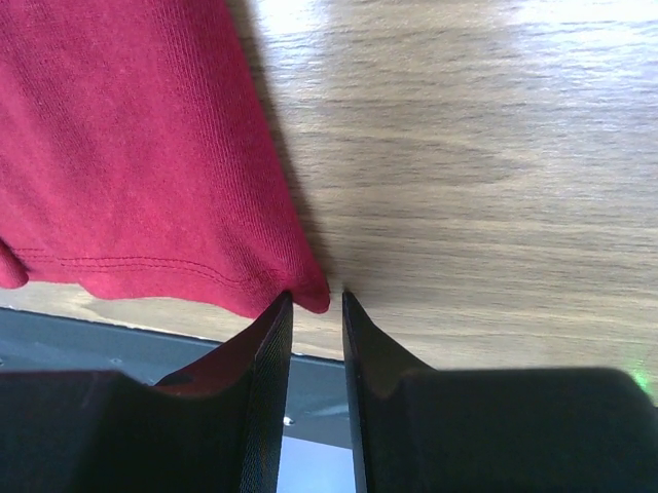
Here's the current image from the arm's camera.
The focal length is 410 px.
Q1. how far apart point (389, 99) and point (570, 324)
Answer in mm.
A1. 98

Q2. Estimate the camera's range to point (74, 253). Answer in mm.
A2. 149

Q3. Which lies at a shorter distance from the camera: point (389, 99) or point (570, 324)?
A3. point (389, 99)

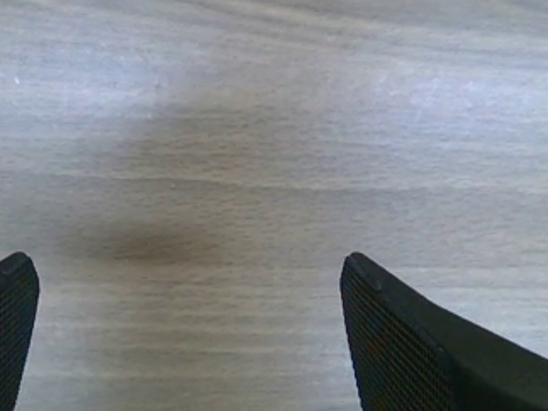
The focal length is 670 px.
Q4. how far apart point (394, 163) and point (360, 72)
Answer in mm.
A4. 32

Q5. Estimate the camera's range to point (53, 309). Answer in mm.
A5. 213

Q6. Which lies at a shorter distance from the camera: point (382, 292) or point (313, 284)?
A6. point (382, 292)

